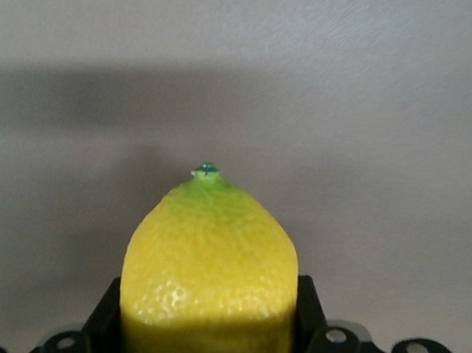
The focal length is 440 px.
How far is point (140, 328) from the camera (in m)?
0.120
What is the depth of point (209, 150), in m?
0.213
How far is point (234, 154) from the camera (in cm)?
21.4
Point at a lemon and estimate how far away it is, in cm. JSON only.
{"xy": [210, 271], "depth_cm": 11.9}
